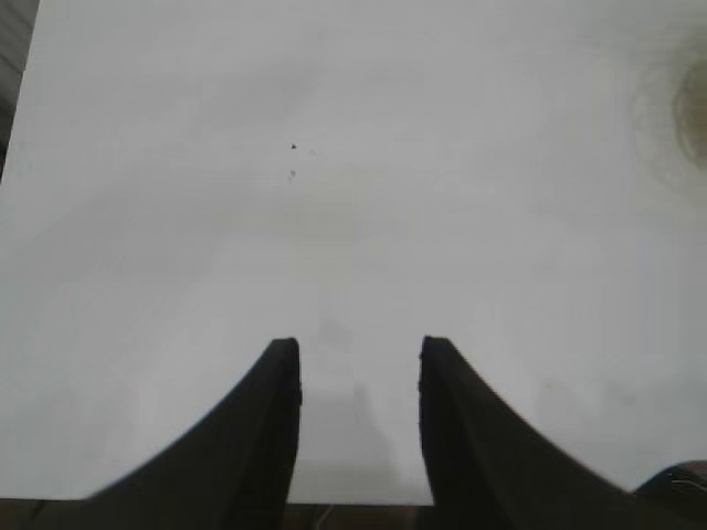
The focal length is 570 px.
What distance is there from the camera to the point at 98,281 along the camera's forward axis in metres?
0.367

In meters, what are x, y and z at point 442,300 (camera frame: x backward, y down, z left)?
(-0.349, 0.031, -0.050)

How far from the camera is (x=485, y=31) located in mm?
416

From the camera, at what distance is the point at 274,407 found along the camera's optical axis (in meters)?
0.092

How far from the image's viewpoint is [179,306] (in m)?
0.358

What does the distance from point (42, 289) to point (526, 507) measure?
37.4 centimetres

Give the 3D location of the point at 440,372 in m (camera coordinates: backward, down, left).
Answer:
(-0.104, 0.022, -0.014)

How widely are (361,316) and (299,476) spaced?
3.82 inches

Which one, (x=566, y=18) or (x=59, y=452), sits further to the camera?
(x=566, y=18)

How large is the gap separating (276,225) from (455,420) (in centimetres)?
29.4

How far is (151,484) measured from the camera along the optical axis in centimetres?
6.9

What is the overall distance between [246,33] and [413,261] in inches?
8.47

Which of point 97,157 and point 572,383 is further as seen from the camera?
point 97,157

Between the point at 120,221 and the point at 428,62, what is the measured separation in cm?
23.9

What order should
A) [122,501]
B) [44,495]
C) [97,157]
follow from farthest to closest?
[97,157], [44,495], [122,501]

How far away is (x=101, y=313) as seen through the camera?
0.360 metres

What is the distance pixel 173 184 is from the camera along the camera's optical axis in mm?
387

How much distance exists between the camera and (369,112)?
398 millimetres

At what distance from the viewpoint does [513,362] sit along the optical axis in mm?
334

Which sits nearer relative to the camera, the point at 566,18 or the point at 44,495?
the point at 44,495

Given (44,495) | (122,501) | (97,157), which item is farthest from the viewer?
(97,157)

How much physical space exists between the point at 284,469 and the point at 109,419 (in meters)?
0.275

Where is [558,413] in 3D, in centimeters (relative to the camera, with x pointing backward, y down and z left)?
(-32.4, 9.2, -11.2)
